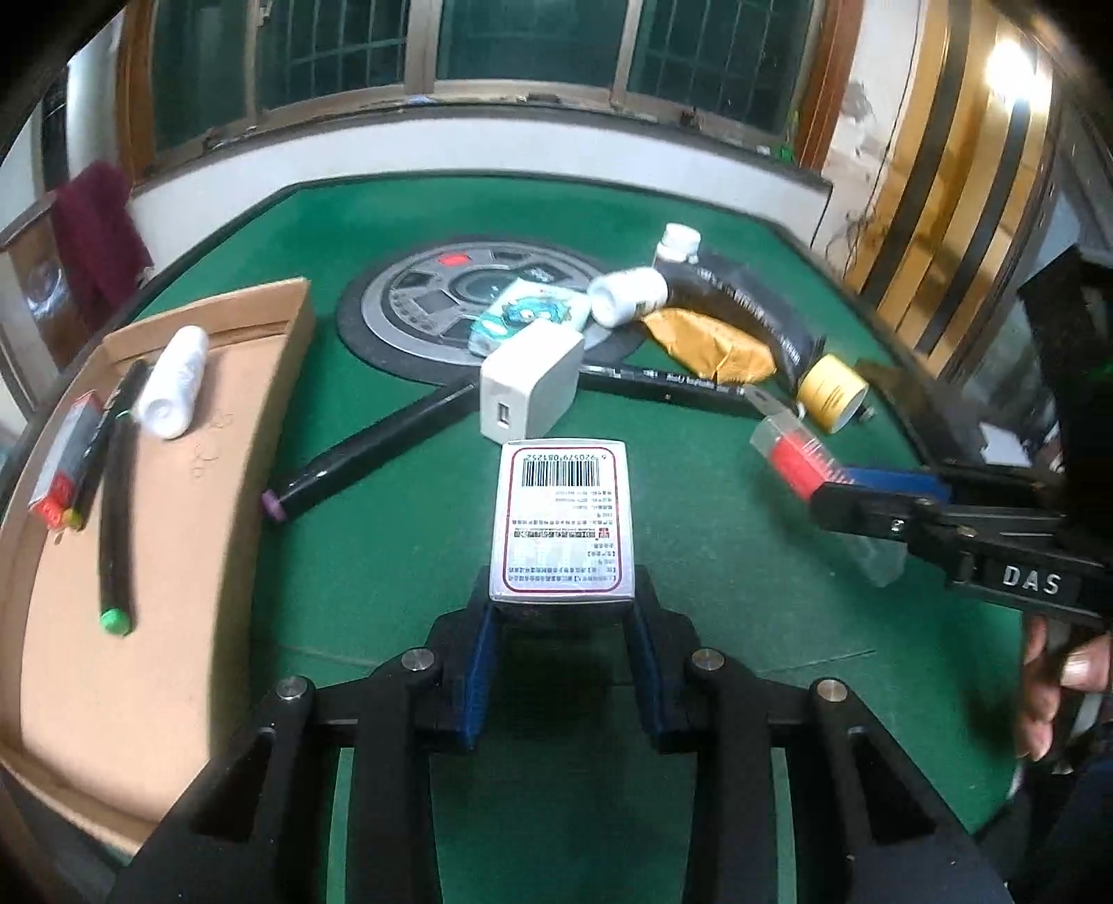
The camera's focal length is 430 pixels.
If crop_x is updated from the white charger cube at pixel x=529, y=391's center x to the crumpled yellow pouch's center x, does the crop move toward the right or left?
right
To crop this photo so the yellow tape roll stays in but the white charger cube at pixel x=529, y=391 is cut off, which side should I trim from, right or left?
left
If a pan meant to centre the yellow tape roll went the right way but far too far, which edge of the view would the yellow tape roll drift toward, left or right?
left
